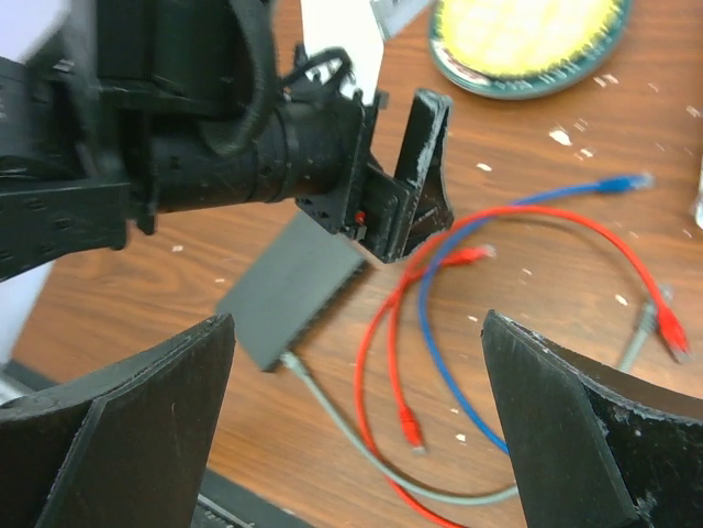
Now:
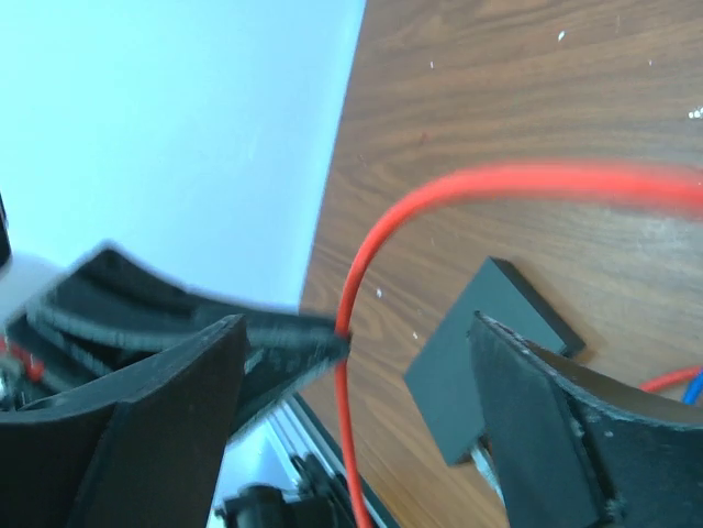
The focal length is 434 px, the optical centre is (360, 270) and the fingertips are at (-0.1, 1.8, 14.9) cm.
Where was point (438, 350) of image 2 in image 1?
[254, 280]
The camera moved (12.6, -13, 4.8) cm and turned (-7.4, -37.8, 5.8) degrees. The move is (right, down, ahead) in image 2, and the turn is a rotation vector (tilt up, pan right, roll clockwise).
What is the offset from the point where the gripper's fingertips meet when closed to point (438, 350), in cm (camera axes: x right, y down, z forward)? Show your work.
In image 1: (254, 280)
Lens distortion: small
With the camera's turn undone = (254, 280) rotated by (7.4, 37.8, -5.8) degrees = (553, 216)
Shift in y = 216 - 350 = -134 px
Pixels from centre = 216 - 270 = -54 px
Depth = (focal length * move down - pixels from centre * move ahead) / shift = (434 * (-13) - (-54) * 4.8) / (-134) = (-5642 - (-259.2)) / (-134) = -5382.8 / (-134) = 40.2 cm
Right of the camera = (x - centre x) * depth / focal length = (438 - 360) * 40.2 / 434 = 7.2 cm
Down from the camera = (y - centre y) * depth / focal length = (350 - 270) * 40.2 / 434 = 7.4 cm
Offset = (right, down, depth) - fingertips = (7.2, 7.4, 40.2) - (-0.1, 1.8, 14.9) = (7.3, 5.6, 25.3) cm
If I closed now, would that point be between the fingertips? no
